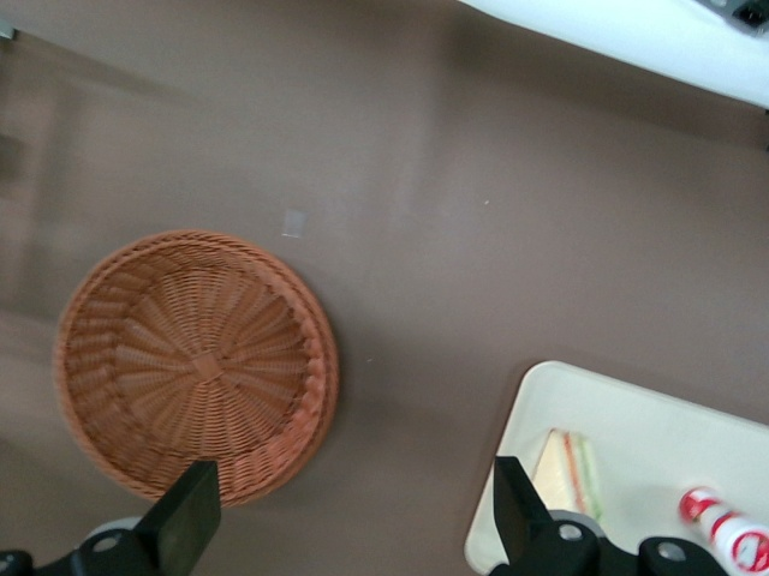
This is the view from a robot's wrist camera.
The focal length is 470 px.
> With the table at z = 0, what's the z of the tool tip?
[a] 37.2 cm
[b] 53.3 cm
[a]
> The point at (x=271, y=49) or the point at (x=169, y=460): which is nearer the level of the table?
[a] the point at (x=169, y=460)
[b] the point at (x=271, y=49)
[b]
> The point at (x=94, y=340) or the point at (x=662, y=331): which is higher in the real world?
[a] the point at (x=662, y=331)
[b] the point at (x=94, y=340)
[b]
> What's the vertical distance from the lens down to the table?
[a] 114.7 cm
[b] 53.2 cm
[b]
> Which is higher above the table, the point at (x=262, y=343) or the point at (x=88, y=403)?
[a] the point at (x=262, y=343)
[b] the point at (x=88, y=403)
[b]
